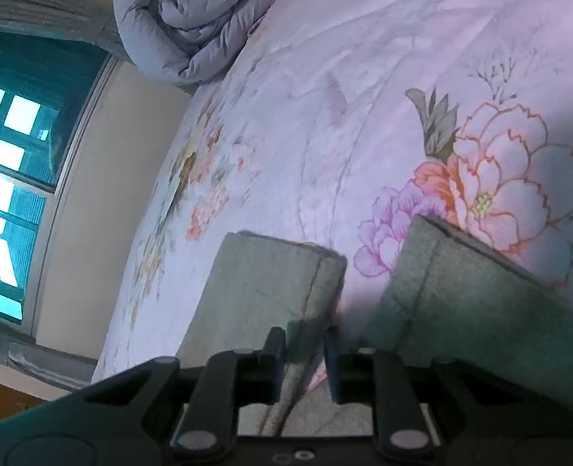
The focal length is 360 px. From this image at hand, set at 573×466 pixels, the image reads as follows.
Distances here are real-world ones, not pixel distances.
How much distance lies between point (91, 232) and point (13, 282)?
0.633 metres

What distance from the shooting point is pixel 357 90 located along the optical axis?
20.9 centimetres

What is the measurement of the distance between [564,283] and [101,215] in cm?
181.6

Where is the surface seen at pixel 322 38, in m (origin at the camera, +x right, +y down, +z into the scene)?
(0.031, -0.183, 0.304)

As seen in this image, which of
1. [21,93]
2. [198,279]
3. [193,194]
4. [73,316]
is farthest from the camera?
[73,316]

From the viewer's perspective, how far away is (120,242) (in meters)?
1.657

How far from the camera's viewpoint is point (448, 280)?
10.3 cm

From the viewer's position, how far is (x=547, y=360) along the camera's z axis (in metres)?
0.070

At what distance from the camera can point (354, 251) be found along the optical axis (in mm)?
157

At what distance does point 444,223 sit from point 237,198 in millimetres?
231

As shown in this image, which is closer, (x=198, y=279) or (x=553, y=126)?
(x=553, y=126)

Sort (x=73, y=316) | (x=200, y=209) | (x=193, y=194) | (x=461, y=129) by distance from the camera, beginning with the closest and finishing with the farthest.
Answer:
(x=461, y=129)
(x=200, y=209)
(x=193, y=194)
(x=73, y=316)

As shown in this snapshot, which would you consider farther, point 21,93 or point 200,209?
point 21,93

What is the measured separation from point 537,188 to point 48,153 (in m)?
1.961

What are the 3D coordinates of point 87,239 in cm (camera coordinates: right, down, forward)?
(-99.2, 1.9, 160.3)

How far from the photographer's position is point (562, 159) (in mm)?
84

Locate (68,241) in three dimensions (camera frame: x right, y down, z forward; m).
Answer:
(-1.093, 0.026, 1.576)

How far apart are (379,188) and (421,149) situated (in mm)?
27

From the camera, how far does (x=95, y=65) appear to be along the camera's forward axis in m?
1.468

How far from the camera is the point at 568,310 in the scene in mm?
69

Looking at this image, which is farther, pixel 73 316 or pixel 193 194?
pixel 73 316

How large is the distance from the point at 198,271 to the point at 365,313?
0.816ft

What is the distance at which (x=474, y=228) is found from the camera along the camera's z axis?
107 mm
